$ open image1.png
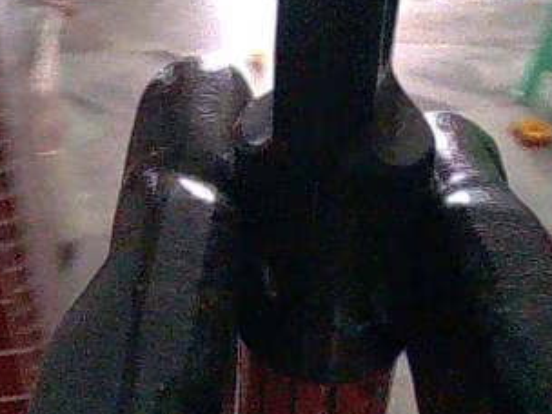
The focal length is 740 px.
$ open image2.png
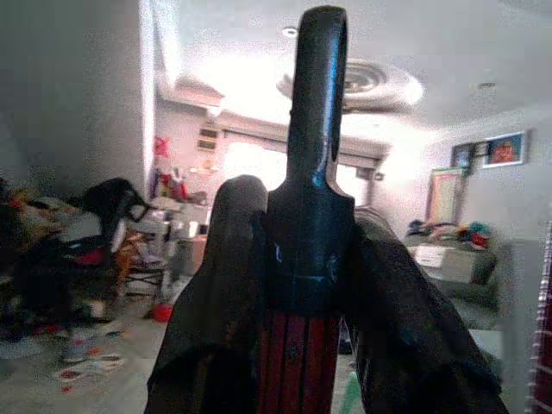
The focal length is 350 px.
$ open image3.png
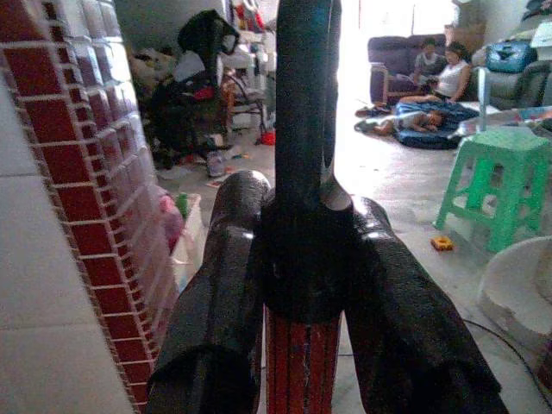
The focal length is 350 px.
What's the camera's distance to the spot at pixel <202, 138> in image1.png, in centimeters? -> 8.5
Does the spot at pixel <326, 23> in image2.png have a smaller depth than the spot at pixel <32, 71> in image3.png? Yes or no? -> Yes.
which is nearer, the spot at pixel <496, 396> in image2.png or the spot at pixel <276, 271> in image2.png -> spot at pixel <496, 396> in image2.png
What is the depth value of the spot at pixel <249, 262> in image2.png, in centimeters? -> 6.7
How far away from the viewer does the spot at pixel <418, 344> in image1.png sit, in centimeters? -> 8.5
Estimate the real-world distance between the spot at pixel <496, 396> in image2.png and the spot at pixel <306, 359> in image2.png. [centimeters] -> 3.9
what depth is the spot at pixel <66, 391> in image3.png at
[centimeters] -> 57.4
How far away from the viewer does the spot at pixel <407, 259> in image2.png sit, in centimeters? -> 7.3
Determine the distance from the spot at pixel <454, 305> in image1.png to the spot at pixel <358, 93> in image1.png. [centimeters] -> 2.2
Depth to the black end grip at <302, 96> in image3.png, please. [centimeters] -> 6.6
